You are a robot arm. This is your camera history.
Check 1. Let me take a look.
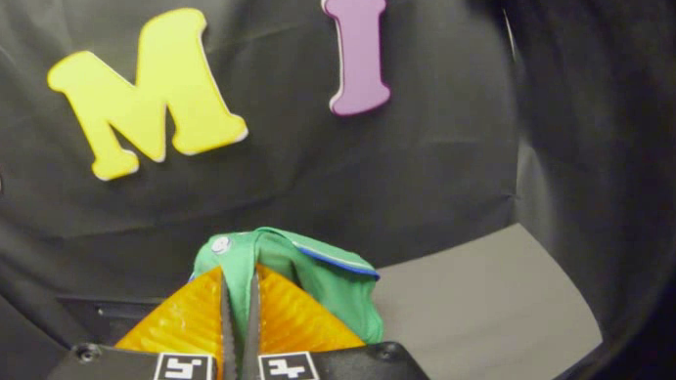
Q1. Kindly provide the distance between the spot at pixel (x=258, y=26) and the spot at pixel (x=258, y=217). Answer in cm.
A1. 46.7 cm.

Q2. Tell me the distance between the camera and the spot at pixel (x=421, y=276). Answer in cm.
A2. 37.4 cm.

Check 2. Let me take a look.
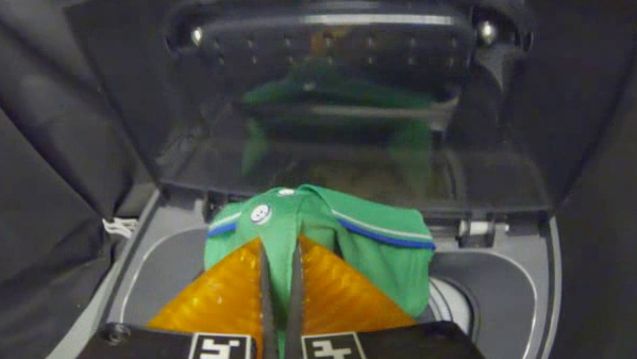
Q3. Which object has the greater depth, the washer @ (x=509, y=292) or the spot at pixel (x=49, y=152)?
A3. The spot at pixel (x=49, y=152).

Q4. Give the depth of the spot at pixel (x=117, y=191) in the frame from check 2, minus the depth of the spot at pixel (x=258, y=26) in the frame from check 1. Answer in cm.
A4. 44.6 cm.

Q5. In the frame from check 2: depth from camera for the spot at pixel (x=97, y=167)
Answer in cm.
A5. 83.0 cm.

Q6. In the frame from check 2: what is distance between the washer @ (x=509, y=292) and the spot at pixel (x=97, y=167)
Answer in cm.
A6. 98.6 cm.

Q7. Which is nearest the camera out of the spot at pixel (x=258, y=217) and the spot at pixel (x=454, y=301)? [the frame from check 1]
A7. The spot at pixel (x=454, y=301).

